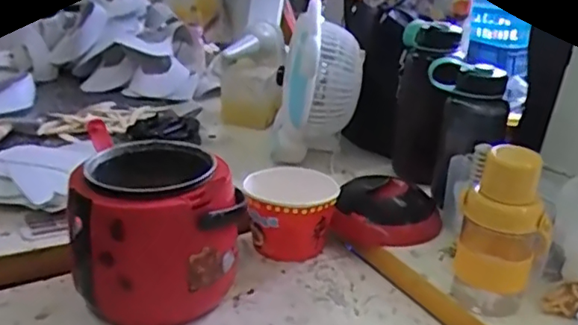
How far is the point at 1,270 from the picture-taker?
0.739 metres

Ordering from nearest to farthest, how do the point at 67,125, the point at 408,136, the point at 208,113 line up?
the point at 408,136, the point at 67,125, the point at 208,113

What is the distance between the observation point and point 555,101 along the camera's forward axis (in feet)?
2.823

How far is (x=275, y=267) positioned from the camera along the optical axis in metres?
0.796

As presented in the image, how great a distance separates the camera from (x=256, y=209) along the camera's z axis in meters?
0.795

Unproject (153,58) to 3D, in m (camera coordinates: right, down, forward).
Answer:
(-0.353, -0.271, 1.547)

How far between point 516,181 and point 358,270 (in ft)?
0.815

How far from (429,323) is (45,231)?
1.707 feet

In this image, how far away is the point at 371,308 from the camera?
2.334 ft

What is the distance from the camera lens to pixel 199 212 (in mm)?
626

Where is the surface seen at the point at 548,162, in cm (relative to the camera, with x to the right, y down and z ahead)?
(37.9, -0.1, 86.9)

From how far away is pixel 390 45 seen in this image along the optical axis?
1.161 meters

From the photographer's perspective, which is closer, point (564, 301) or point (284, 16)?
point (564, 301)

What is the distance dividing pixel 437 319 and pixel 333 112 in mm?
513

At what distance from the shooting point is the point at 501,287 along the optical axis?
66.9 cm

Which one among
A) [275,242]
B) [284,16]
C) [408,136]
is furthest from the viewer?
[284,16]

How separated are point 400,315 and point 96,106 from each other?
923 millimetres

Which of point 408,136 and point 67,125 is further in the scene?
point 67,125

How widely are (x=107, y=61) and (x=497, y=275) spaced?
1236 mm

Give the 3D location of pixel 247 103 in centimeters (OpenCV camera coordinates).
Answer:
(-9.2, -13.2, 131.8)

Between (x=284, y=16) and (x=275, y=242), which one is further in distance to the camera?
(x=284, y=16)

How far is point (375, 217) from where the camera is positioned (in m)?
0.860

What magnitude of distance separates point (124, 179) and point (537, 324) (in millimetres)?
539
